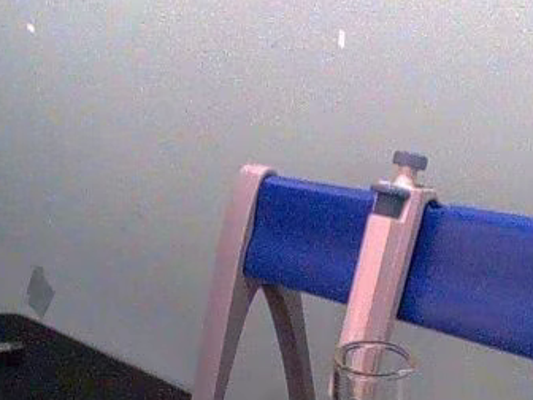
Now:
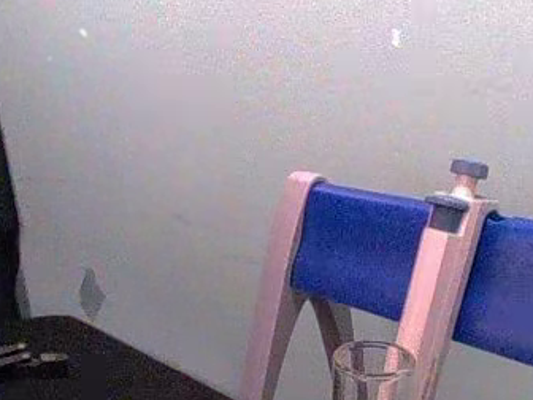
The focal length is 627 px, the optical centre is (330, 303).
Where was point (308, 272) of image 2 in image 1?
[260, 260]
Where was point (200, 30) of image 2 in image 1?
[149, 27]
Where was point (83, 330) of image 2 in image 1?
[31, 327]
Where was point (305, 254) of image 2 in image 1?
[257, 243]
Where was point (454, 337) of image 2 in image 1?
[397, 316]
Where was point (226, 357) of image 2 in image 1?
[178, 349]
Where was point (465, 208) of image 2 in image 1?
[407, 196]
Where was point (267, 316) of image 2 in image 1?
[221, 303]
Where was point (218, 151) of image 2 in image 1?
[168, 146]
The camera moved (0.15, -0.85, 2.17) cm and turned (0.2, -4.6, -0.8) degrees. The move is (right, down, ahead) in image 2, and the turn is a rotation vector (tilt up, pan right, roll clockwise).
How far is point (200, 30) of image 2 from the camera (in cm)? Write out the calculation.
Same point in image 1: (149, 27)
Lens distortion: small
With the camera's turn undone = (149, 27) rotated by (-0.2, 4.6, 0.8) degrees = (206, 33)
Disparity in x = 206 - 200 = 6 px, too small to triangulate
Depth by eye: about 58.2 cm
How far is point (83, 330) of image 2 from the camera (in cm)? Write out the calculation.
Same point in image 1: (31, 327)
Lens distortion: small
With the camera's turn undone = (31, 327) rotated by (-0.2, 4.6, 0.8) degrees = (90, 325)
Disparity in x = 90 - 83 = 7 px, too small to triangulate
Depth by eye: about 84.4 cm
